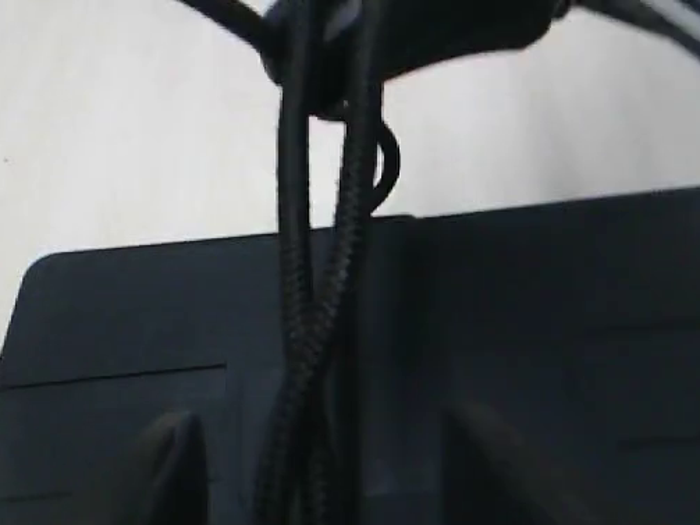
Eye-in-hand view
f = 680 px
In the pointing direction, the distance still to close between the jaws and the case @ [610, 307] is 10 cm.
The lateral shift required before the jaws line up with the case @ [610, 307] is 9 cm right.
